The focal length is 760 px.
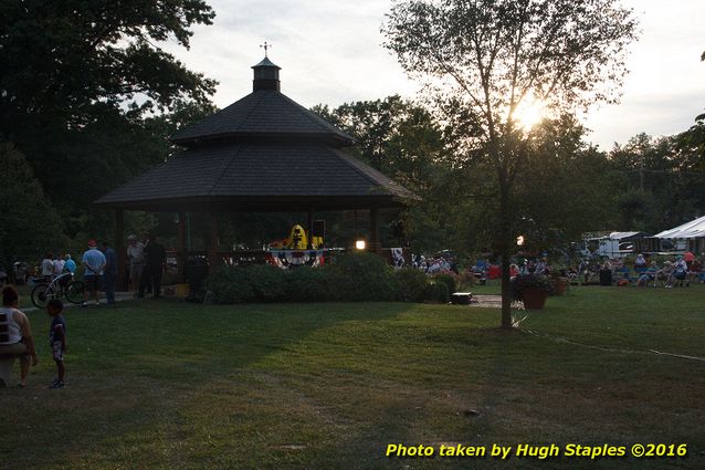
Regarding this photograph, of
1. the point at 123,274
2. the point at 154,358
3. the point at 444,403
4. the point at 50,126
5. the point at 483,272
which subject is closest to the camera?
the point at 444,403

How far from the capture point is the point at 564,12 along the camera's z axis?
47.2 ft

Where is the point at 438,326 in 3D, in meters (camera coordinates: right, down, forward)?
(1.77, 1.89, 15.61)

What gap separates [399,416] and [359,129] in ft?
187

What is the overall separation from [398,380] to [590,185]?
256 inches

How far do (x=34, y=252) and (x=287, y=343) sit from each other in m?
13.8

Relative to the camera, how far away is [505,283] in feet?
50.7

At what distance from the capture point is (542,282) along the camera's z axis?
830 inches

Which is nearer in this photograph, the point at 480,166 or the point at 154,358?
the point at 154,358

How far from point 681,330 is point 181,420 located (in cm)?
1169

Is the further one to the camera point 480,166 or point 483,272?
point 483,272

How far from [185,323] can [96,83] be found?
59.5ft

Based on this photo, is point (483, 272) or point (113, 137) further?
point (483, 272)

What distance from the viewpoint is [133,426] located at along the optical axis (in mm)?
7406

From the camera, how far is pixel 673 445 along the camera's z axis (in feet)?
21.8

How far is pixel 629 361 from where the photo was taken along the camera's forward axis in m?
11.4

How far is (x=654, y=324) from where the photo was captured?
16.8 m

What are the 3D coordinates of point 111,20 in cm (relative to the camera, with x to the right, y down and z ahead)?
(-981, -871, 3077)

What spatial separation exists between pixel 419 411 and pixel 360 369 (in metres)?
2.81

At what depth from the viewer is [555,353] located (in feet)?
40.4

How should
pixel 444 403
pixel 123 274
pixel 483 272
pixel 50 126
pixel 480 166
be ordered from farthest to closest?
pixel 483 272 > pixel 50 126 > pixel 123 274 > pixel 480 166 > pixel 444 403

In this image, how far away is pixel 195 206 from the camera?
25.2 meters

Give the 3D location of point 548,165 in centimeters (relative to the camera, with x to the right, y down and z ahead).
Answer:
(375, -133, 1448)
